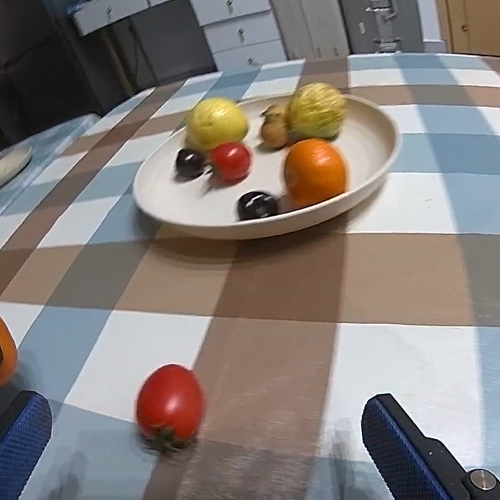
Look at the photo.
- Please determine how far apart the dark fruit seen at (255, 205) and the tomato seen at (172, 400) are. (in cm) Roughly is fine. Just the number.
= 12
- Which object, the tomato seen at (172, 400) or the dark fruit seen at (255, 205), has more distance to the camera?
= dark fruit
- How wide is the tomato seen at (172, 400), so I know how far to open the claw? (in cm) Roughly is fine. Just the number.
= 3
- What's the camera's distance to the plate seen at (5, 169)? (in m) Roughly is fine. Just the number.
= 0.88
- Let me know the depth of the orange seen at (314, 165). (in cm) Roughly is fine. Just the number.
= 20
